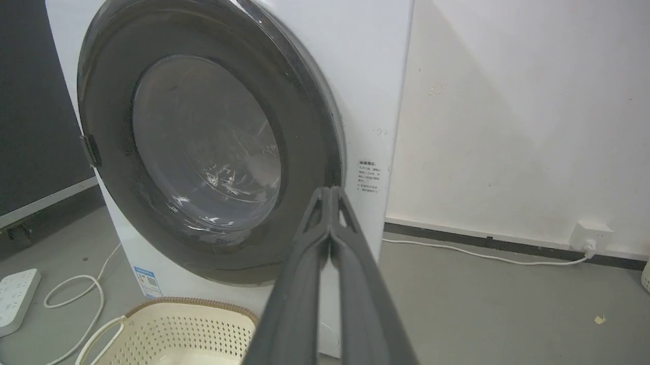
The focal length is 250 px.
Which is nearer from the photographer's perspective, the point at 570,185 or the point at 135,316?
the point at 135,316

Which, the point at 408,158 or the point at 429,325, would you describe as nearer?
the point at 429,325

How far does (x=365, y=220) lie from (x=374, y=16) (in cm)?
26.5

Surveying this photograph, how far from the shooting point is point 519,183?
784mm

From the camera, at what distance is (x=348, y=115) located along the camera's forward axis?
32.1 centimetres

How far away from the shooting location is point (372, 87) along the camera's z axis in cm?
30.0

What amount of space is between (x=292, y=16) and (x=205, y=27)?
0.10m

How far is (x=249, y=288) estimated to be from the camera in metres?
0.53

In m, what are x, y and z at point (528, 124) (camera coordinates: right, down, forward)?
(0.616, -0.171, 0.714)

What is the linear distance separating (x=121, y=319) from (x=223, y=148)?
0.41m

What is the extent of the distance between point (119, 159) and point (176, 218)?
15.1 centimetres

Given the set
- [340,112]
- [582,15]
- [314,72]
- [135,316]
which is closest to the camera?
[314,72]

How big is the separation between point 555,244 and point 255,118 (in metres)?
1.06

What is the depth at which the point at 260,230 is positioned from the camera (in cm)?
40.1

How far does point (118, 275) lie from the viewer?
2.575 feet

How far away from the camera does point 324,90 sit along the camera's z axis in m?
0.29

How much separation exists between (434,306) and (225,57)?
782mm

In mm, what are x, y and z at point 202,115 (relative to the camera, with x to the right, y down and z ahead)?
(-204, -112, 421)

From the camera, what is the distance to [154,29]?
1.049ft

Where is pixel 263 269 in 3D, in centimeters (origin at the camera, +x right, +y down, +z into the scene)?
(-9.8, 15.0, 41.9)

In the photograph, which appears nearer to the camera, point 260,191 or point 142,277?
point 260,191

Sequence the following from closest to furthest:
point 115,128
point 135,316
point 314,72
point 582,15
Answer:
1. point 314,72
2. point 115,128
3. point 135,316
4. point 582,15

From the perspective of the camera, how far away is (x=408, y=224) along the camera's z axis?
95.2 cm
